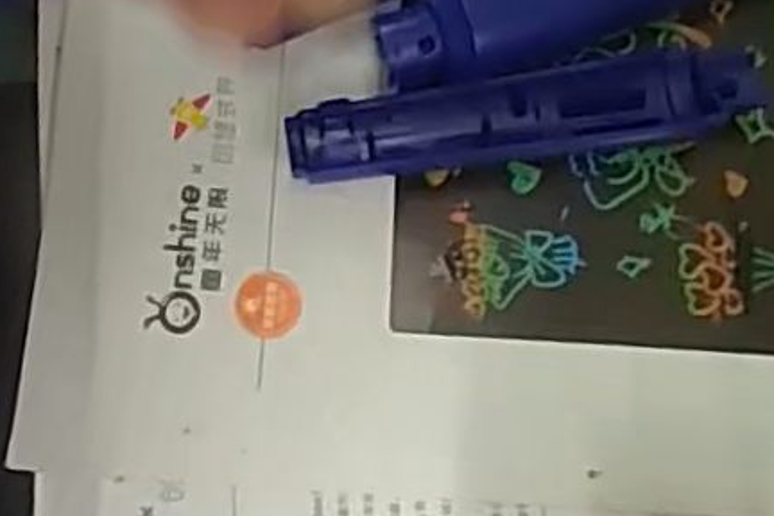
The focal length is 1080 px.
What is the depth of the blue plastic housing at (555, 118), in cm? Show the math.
Edges: (288, 151), (760, 78)
Physical size ≈ 17.1 cm
Apparent size = √((760 − 288)² + (151 − 78)²) = 478 px
Distance from the camera = focal length × physical size ÷ apparent size = 1080 × 17.1 ÷ 478 = 38.6 cm
